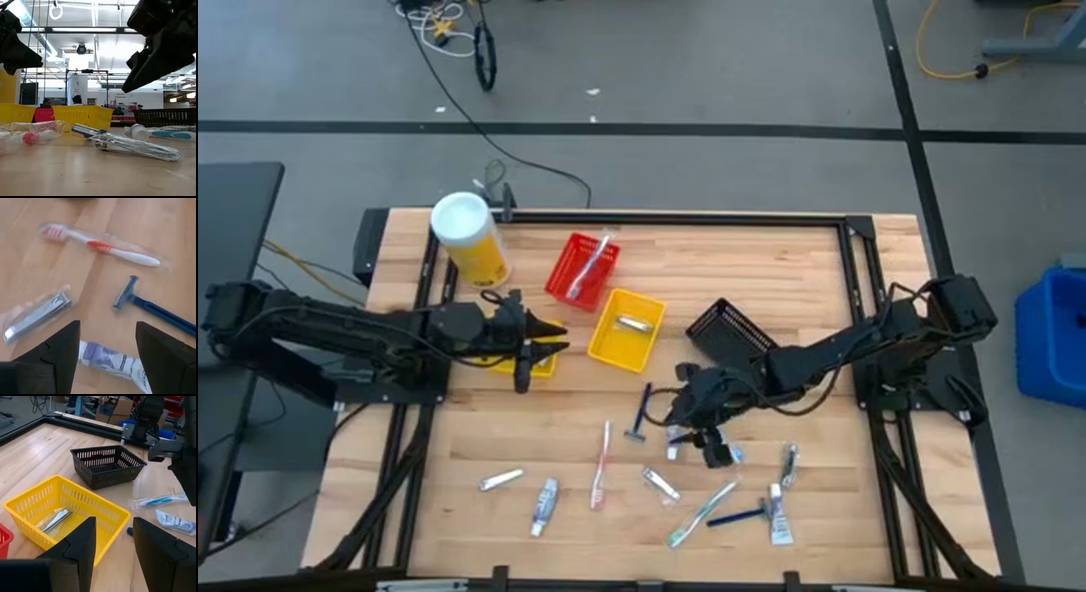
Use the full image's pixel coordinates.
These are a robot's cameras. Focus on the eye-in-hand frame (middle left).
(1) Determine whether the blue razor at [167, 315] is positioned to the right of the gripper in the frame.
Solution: Yes.
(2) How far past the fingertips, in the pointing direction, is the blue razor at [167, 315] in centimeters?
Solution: ~6.9 cm.
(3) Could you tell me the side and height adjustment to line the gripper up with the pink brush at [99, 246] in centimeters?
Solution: 0.5 cm to the left; 3.6 cm up.
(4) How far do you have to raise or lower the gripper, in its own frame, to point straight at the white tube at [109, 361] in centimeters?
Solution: 5.0 cm down.
